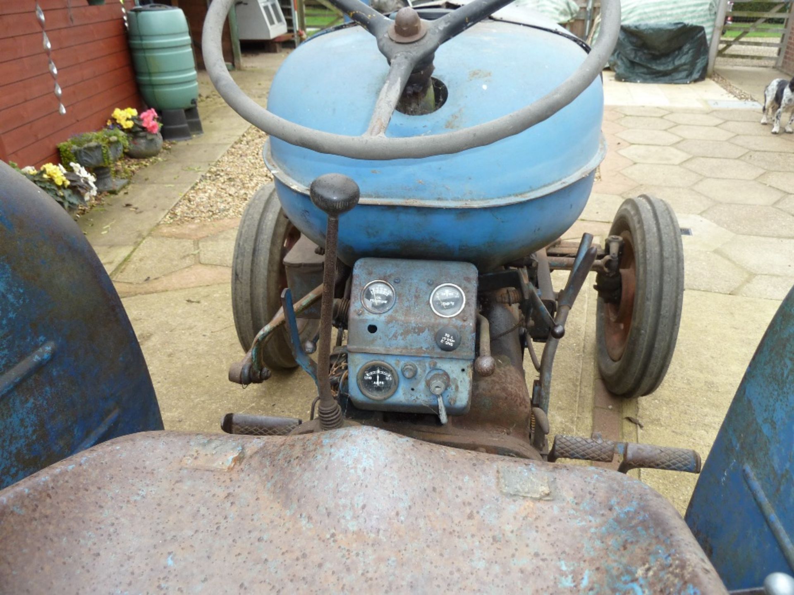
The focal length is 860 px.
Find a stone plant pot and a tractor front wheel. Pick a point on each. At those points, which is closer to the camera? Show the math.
Stone plant pot: at (98, 165), depth ~ 473.3 cm
Tractor front wheel: at (641, 298), depth ~ 277.7 cm
Compare the depths: 277.7 < 473.3
Closer: tractor front wheel
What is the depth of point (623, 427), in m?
2.931
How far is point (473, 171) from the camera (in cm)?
217.1
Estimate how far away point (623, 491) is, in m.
1.800
